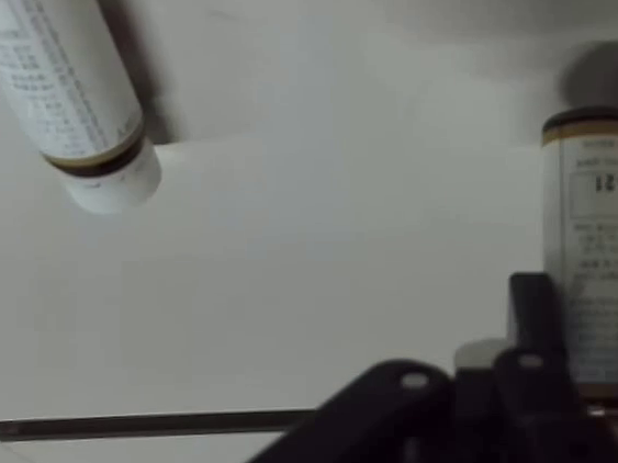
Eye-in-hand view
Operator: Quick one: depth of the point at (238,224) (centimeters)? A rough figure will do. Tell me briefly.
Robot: Roughly 24cm from the viewpoint.
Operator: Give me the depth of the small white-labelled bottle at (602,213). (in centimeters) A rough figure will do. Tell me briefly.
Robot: 16cm.
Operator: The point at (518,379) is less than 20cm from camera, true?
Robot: Yes.
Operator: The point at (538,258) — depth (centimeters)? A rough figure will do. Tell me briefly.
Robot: Estimated at 23cm.
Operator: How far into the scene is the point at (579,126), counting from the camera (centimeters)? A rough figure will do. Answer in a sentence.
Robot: The point at (579,126) sits about 16cm away.
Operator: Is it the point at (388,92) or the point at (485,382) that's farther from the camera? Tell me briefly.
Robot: the point at (388,92)
